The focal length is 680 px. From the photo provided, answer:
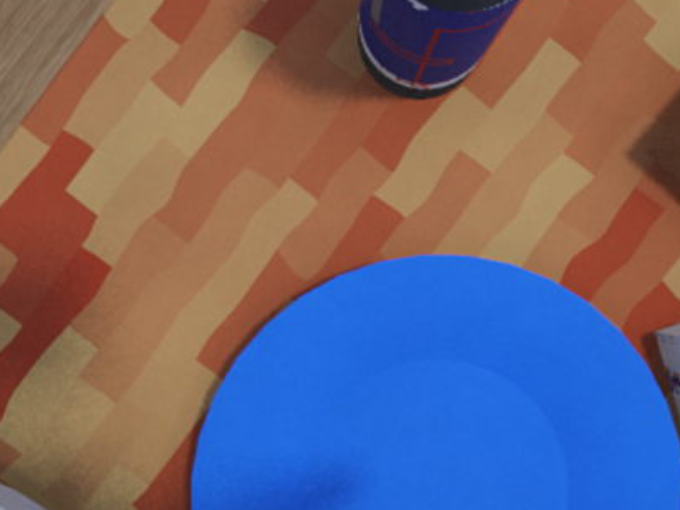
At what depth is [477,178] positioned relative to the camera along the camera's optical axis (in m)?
0.254

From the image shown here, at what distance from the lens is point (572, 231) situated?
0.254m

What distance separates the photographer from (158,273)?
25.2cm

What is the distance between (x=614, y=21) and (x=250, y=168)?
143 mm

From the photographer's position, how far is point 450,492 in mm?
247

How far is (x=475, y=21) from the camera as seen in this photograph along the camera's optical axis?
0.178 meters

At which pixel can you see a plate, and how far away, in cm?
(438, 493), 24.7 cm

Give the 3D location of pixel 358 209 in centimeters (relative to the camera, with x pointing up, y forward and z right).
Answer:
(1.7, 25.3, 0.7)

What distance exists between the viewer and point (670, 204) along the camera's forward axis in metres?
0.254

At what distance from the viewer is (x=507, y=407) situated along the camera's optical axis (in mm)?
248

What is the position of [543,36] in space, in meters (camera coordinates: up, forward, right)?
(0.079, 0.256, 0.074)

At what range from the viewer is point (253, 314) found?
9.91 inches
